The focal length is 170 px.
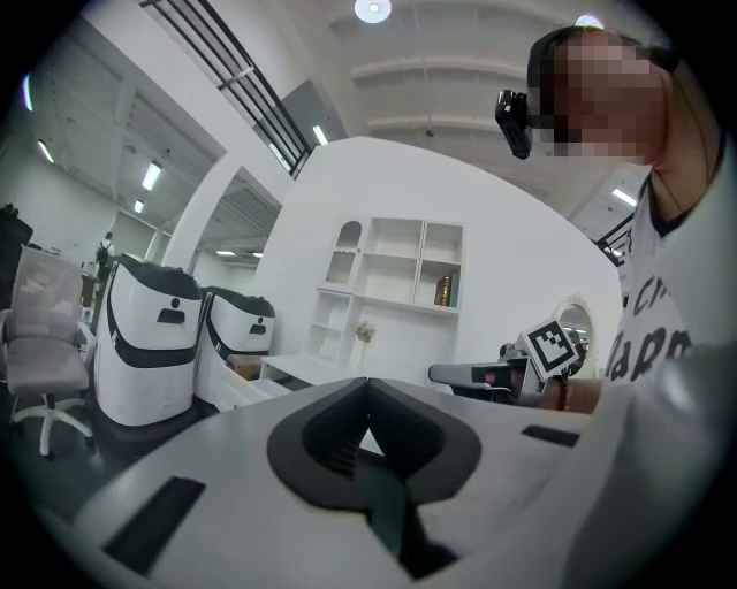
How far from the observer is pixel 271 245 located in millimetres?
1943

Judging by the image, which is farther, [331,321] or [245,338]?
[331,321]

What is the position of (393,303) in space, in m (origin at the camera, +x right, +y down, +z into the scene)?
(0.170, 0.057, 1.151)

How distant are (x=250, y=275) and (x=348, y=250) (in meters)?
5.818

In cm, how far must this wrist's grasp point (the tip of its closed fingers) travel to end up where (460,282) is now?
109.3

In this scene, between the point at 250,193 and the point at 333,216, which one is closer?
the point at 333,216

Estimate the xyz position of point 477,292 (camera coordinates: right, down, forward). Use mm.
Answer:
(842, -14, 1209)

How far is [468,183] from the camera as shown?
147.1cm

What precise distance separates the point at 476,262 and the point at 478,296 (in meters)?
0.281

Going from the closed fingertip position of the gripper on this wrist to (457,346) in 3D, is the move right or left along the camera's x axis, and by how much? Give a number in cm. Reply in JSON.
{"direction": "right", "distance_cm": 53.2}

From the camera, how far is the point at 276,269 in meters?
1.801

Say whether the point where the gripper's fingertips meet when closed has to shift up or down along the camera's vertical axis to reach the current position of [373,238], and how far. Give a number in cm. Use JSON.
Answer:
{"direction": "up", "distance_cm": 52.7}

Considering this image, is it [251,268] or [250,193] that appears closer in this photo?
[250,193]

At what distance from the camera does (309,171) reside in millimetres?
2181

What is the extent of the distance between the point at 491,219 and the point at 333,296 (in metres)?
1.569

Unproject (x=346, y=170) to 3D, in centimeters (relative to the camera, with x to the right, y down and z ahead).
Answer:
(-27.8, -159.0, 194.5)

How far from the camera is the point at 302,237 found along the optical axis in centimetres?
181.6

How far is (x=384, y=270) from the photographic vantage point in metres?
1.453

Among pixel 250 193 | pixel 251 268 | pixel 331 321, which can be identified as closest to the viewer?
pixel 331 321

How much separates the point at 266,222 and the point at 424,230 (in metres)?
3.252

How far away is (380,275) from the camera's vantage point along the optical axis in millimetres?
1451

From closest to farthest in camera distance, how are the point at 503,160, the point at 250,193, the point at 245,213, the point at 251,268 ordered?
the point at 250,193 → the point at 245,213 → the point at 503,160 → the point at 251,268

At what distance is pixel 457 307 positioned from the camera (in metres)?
0.990

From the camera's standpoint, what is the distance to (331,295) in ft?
4.361

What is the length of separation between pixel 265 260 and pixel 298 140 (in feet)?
6.987

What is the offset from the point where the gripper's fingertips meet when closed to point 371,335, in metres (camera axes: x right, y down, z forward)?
(0.018, 0.243, 1.130)

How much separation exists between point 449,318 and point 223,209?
426.9cm
